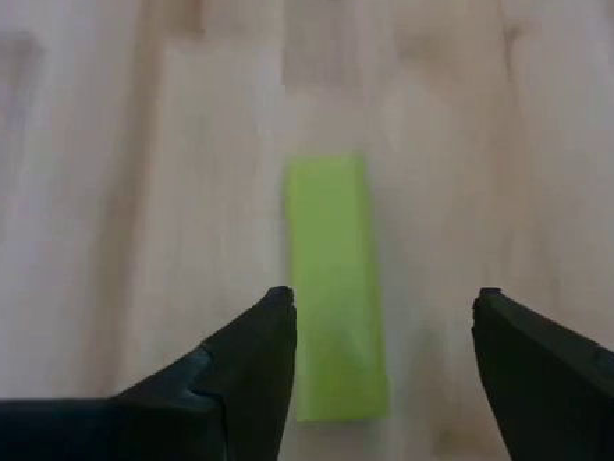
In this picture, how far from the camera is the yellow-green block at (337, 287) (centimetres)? 12.6 centimeters
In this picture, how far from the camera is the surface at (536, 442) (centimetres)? 7.4 centimeters
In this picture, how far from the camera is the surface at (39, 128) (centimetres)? 15.9 centimeters
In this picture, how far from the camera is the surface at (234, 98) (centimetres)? 16.3 centimeters
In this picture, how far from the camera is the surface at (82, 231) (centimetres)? 14.7 centimeters
